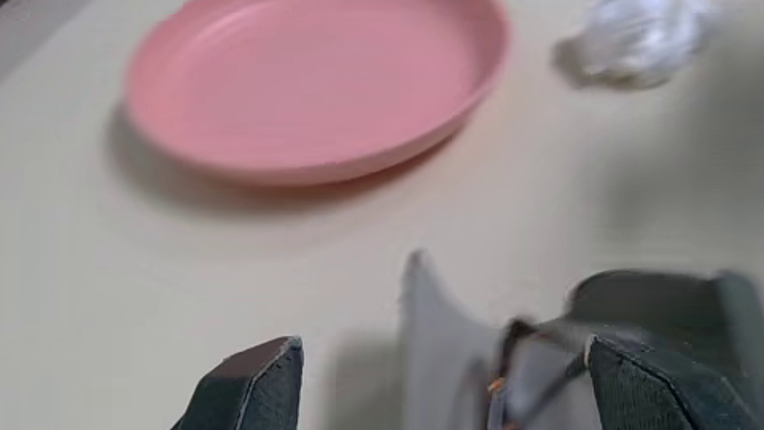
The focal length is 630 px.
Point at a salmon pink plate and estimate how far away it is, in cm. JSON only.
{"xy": [416, 39], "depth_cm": 34.2}
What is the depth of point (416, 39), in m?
0.34
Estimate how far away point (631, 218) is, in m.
0.24
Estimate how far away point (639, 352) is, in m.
0.09
